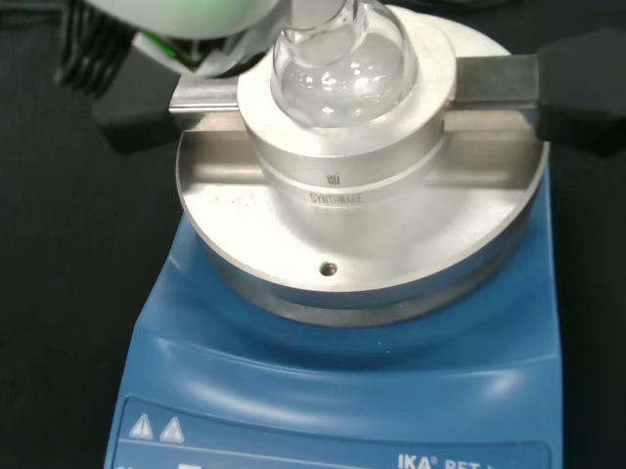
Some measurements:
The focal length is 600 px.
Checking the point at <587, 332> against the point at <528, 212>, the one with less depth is the point at <528, 212>.
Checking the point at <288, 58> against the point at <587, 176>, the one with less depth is the point at <288, 58>.
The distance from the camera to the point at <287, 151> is 20.5 centimeters.
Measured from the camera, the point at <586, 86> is 20.0 centimeters away.
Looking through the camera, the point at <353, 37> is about 19.0 centimeters away.
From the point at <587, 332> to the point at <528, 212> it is 8.3 centimeters.
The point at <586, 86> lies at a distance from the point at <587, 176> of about 12.7 centimeters.
